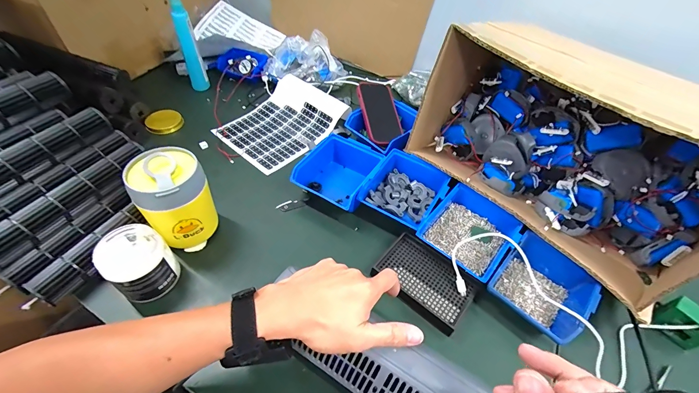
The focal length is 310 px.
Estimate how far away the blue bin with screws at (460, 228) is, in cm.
48.6
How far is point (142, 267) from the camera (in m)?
0.37
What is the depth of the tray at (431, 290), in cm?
44.9
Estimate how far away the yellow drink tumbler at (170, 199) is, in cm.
45.1
